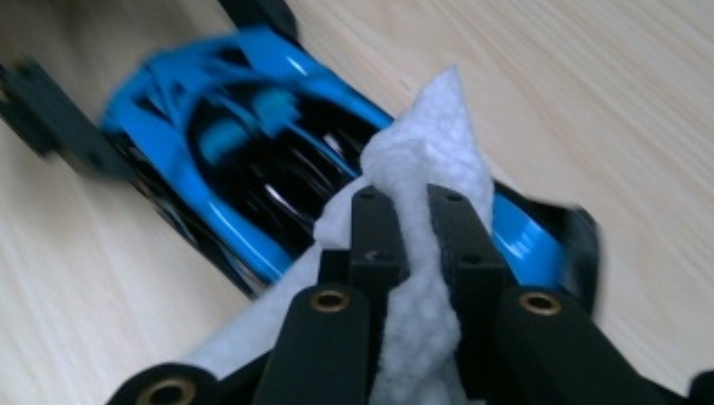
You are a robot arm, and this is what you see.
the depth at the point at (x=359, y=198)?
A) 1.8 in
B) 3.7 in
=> B)
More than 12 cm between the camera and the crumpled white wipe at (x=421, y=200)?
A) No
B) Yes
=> A)
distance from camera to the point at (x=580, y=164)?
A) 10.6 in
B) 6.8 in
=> B)
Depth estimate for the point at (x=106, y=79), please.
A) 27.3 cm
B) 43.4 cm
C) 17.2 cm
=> C)
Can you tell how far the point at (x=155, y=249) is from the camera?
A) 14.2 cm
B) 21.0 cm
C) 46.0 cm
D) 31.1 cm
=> A)
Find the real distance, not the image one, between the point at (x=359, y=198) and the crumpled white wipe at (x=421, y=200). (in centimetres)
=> 1.2 cm
